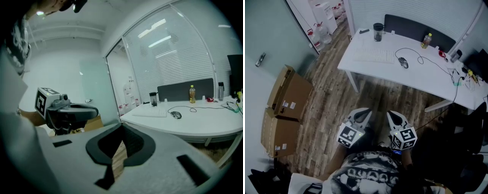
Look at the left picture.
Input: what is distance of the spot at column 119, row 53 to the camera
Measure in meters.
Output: 2.567
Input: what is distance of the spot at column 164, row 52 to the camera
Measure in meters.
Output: 0.605
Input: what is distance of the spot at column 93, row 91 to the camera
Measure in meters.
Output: 1.593
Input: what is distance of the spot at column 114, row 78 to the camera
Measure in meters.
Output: 2.283
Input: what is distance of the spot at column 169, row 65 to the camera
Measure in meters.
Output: 0.613
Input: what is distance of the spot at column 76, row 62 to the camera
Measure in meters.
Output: 1.386
